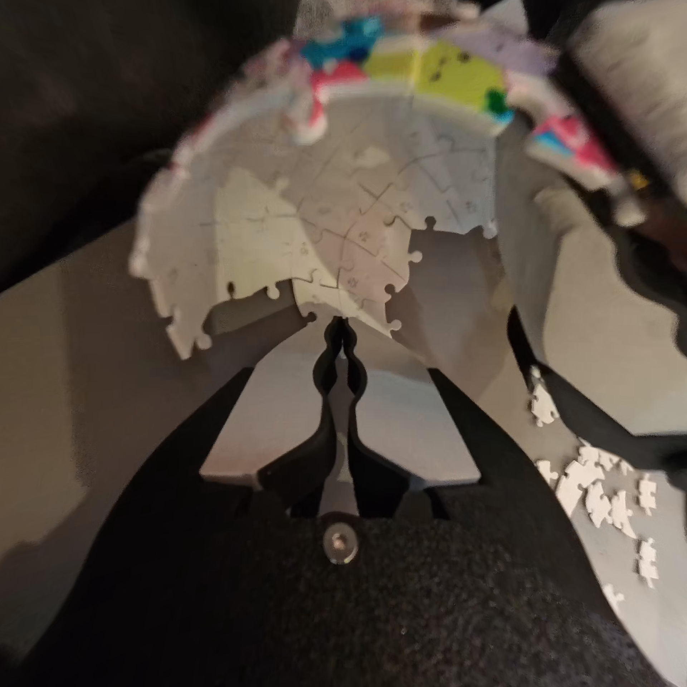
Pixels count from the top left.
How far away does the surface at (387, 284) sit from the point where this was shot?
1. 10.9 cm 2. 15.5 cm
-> 2
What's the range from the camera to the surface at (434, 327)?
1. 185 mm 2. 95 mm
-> 1
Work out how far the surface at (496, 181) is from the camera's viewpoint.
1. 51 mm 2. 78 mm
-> 1
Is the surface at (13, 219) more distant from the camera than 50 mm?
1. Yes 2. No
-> 1
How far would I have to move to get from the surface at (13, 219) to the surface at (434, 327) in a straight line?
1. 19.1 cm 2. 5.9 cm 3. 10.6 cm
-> 1
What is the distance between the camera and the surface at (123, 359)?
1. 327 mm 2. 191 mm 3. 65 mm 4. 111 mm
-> 4
